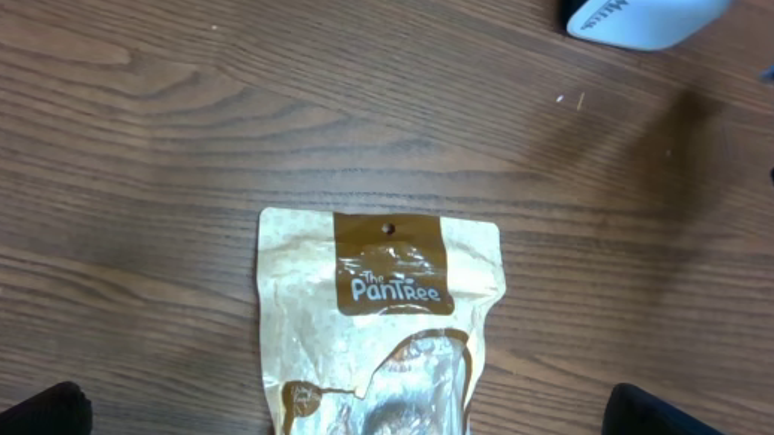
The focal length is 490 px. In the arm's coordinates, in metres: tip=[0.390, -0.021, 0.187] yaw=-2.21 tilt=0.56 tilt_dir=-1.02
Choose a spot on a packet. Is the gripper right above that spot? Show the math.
Packet: at (384, 283)
Where the gripper would land: (263, 318)
Offset right in the picture ≈ 0.071 m
Offset up in the picture ≈ 0.020 m
Picture right, in the arm's axes = (cos(yaw), sin(yaw)) = (cos(-2.21), sin(-2.21)) = (-0.597, -0.803)
Picture up, in the arm's axes = (-sin(yaw), cos(yaw)) = (0.803, -0.597)
Move = offset right × picture right + offset up × picture up = 0.071 × (-0.597, -0.803) + 0.020 × (0.803, -0.597) = (-0.026, -0.069) m
Goal = tip + move = (0.390, -0.021) + (-0.026, -0.069) = (0.364, -0.090) m
Length of the move = √((-0.026)² + (-0.069)²) = 0.074 m
Lined up (within 0.02 m)? 0.074 ≥ 0.02, so no
